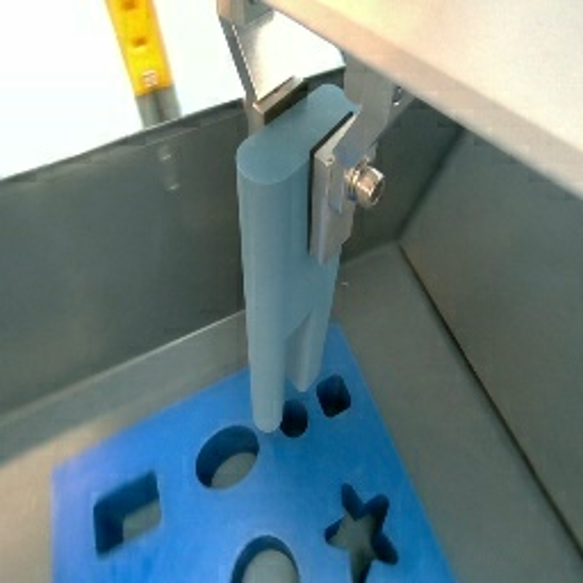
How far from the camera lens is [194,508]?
23.7cm

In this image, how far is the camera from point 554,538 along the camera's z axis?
0.27m

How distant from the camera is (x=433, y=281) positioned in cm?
36.0

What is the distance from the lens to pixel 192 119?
27.6cm

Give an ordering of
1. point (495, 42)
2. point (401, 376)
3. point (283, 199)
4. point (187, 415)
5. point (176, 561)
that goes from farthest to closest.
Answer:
point (401, 376) → point (187, 415) → point (176, 561) → point (283, 199) → point (495, 42)

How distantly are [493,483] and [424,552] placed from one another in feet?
0.34

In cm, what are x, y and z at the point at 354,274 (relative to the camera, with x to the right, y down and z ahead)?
(7.4, -1.4, 38.3)

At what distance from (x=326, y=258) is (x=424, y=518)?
0.17 meters

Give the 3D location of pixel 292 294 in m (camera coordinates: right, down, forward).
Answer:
(0.003, 0.001, 0.156)

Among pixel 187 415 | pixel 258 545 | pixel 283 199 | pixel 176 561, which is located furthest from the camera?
pixel 187 415

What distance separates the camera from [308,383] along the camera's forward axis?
239 millimetres

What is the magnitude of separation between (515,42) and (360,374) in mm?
232

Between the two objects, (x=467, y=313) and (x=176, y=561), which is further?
(x=467, y=313)

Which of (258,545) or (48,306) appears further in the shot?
(48,306)

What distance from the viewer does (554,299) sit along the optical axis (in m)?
0.28

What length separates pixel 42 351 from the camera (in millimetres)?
306

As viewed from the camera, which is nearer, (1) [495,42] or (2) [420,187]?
(1) [495,42]

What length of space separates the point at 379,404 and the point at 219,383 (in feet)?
0.47

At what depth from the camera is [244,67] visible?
11.8cm

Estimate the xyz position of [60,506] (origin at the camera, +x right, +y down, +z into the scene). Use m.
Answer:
(-0.153, 0.110, 0.239)

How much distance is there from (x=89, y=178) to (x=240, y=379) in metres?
0.16

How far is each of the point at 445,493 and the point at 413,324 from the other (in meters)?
0.12

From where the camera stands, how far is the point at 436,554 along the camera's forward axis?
22.1cm
